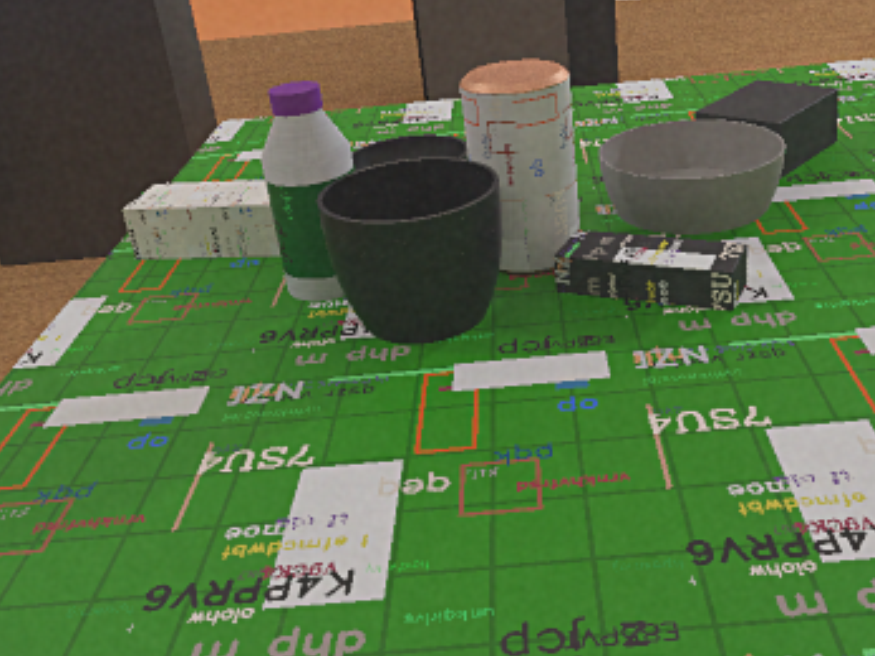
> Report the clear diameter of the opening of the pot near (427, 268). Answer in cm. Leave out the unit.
9.6
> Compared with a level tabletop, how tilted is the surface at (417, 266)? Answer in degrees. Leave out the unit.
86
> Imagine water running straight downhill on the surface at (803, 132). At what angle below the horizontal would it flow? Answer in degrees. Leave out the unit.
90
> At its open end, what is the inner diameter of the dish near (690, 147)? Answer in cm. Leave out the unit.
12.3
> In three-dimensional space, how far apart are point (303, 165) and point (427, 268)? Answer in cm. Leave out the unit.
11.4
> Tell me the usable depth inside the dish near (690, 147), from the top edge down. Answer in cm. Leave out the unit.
3.5
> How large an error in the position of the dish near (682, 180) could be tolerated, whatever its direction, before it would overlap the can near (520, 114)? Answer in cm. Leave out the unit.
3.6
